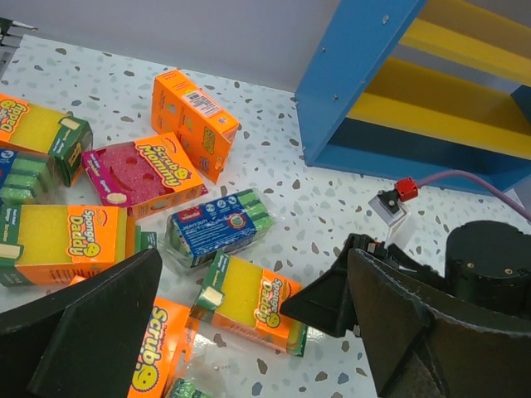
Input: Measuring how far the orange pack at pixel (205, 128) is from the green sponge pack at pixel (30, 180), with the tape's end hooked on the orange pack at pixel (205, 128), which way does the tape run across the photo: right or left?
Output: Left.
Input: Is the green sponge pack at pixel (30, 180) the wrong answer to 'which is more to the left in this image, the green sponge pack at pixel (30, 180) or the orange pack at pixel (205, 128)?'
Output: No.
